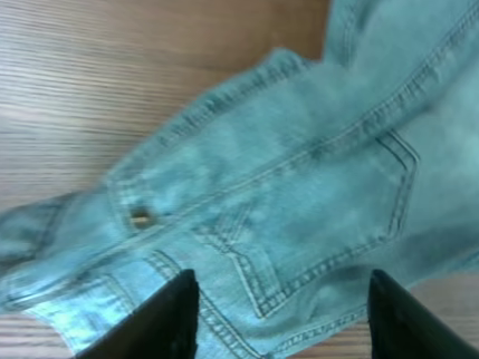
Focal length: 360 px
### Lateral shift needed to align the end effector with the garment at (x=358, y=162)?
right 5.2cm

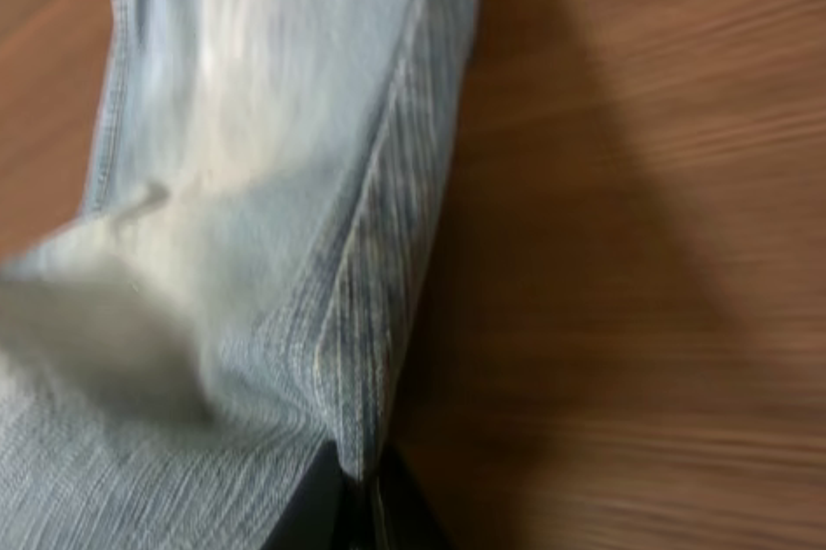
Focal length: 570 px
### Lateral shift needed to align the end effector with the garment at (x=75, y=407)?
left 9.1cm

